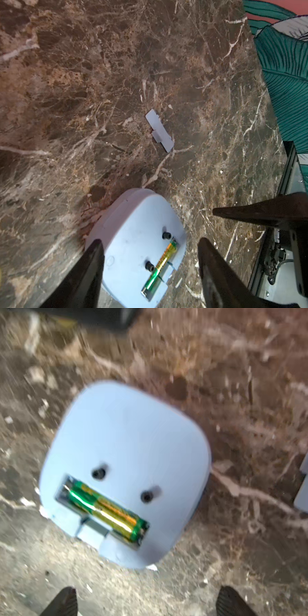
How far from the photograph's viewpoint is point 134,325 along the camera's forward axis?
0.169 metres

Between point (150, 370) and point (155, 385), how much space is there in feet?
0.036

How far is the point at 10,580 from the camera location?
0.580 feet

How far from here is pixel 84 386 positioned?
6.80 inches

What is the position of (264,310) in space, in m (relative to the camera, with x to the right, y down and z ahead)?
(0.073, -0.095, 0.158)

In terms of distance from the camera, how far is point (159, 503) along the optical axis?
0.395 ft

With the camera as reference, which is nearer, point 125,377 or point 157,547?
point 157,547

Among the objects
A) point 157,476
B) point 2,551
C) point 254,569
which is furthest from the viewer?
point 2,551

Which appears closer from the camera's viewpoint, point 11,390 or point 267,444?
point 267,444

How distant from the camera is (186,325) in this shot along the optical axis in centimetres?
16.4

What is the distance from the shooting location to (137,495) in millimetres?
121

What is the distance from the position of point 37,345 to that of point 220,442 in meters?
0.157

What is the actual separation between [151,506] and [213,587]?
82 mm

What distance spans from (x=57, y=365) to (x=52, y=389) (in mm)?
18

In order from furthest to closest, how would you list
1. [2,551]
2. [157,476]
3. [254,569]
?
[2,551] → [254,569] → [157,476]

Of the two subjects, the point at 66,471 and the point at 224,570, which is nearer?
the point at 66,471

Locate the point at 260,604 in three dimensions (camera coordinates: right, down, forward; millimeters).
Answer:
(71, 89, 154)

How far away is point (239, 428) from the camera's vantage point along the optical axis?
15.8cm

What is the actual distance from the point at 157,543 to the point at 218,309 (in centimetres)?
15.1

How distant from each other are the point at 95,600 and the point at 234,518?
117mm

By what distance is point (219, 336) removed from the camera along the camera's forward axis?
161mm

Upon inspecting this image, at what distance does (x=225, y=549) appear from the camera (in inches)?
6.21

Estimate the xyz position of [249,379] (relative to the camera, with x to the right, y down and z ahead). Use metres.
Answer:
(0.064, -0.052, 0.158)
